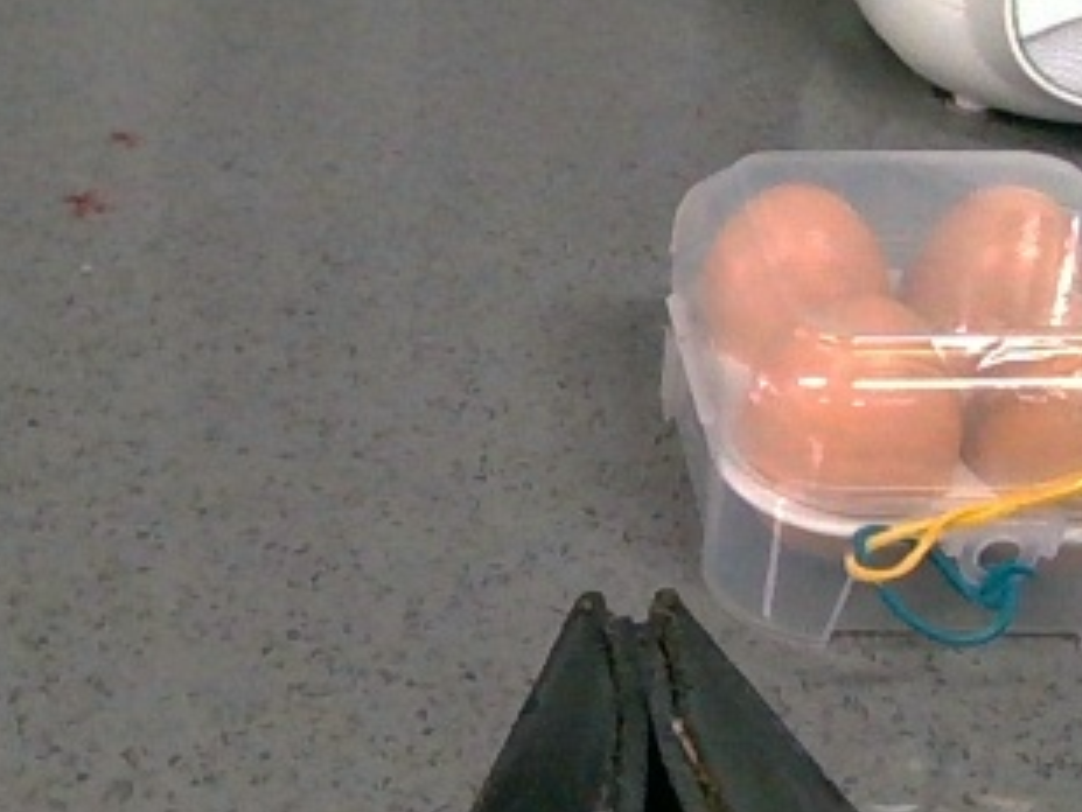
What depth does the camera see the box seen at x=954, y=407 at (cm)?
25 centimetres
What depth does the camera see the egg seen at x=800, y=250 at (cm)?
29 centimetres
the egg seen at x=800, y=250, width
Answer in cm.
4 centimetres
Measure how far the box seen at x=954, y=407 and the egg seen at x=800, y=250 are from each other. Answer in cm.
5 centimetres
